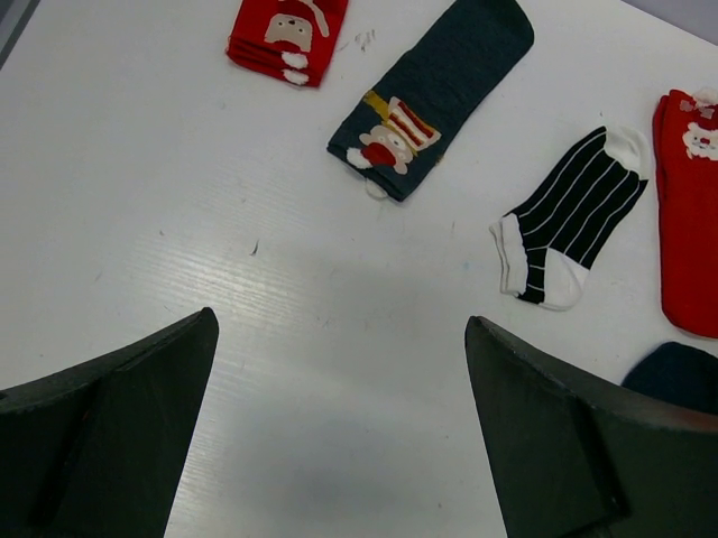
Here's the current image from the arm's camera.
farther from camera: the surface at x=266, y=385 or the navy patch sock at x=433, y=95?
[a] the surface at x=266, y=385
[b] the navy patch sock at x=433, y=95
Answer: [b] the navy patch sock at x=433, y=95
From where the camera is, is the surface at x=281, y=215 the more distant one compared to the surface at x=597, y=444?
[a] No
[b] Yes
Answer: [b] Yes
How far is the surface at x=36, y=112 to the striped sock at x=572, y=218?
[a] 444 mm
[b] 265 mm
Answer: [a] 444 mm
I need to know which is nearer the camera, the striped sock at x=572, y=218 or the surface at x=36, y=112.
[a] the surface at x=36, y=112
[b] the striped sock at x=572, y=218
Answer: [a] the surface at x=36, y=112
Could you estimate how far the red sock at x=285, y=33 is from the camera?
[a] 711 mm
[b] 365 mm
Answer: [b] 365 mm
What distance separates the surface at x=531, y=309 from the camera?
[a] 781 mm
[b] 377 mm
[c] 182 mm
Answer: [b] 377 mm
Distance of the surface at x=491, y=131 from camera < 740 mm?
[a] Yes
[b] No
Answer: [a] Yes
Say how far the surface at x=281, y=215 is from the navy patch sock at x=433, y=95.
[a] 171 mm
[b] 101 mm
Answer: [a] 171 mm
